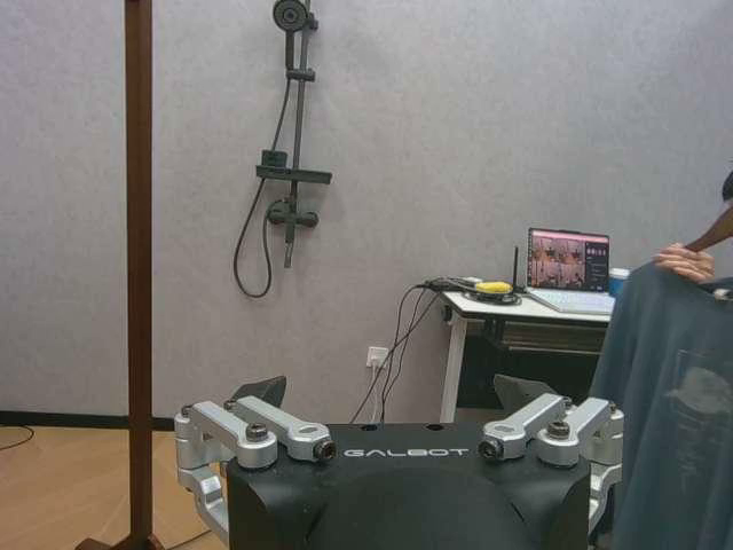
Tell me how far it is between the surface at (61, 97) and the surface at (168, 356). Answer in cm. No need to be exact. 104 centimetres.
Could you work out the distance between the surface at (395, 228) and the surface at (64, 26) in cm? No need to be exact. 140 centimetres.
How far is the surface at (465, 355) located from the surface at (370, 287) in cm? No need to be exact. 46 centimetres.
